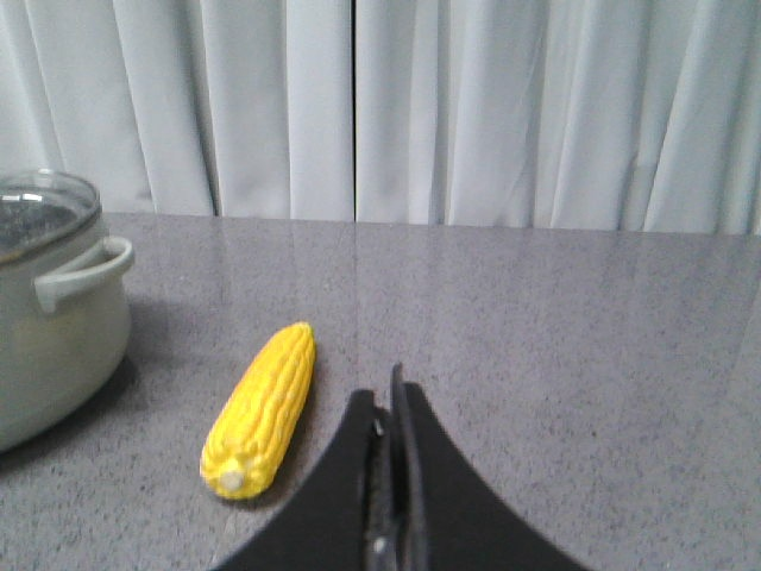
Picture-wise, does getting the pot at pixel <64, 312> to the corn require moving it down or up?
down
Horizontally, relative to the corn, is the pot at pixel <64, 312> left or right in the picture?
left
